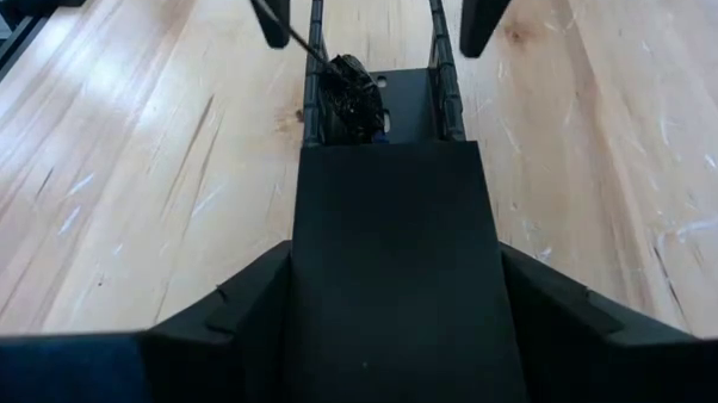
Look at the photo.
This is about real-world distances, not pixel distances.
Straight-line distance, point (364, 137) to point (401, 234): 5.9 cm.
Along the camera's viewing axis, point (60, 153) is 18.5 cm out.
The distance between the camera and point (364, 137) comes out to 14.0 cm.
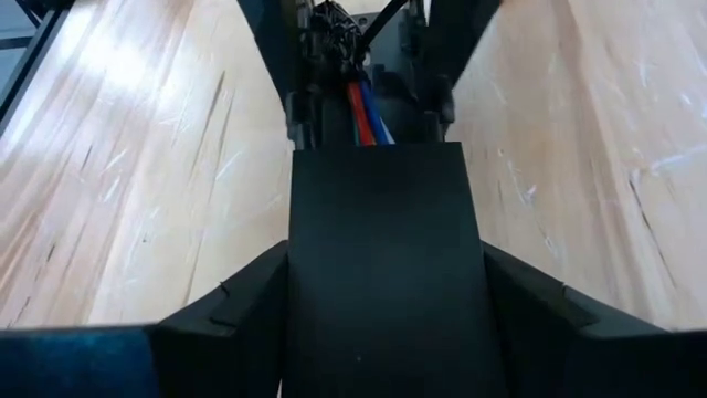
Straight-line distance, point (554, 55) to point (595, 171): 6.5 cm.
Along the camera's viewing axis, point (229, 289) is 7.1 cm out.
The distance between the camera and point (143, 25) comes out to 23.2 cm.
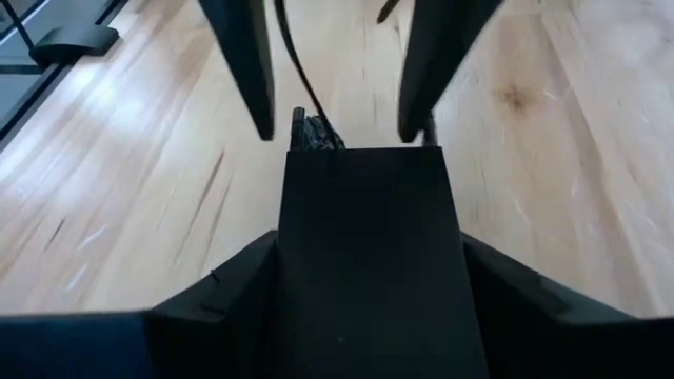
Straight-line distance, point (551, 26) to point (637, 311): 18.4 cm.
Along the camera's viewing axis, point (551, 26) is 22.1 cm out.
The distance between the camera and point (633, 287) comes out to 12.5 cm.
